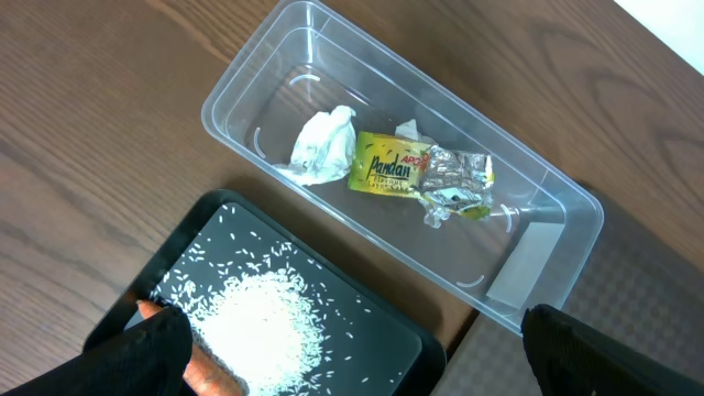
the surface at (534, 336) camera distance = 92 mm
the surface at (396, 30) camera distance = 389 mm
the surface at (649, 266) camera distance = 411 mm
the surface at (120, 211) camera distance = 334 mm
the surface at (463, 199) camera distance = 264 mm
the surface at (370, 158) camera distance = 338 mm
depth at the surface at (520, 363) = 380 mm
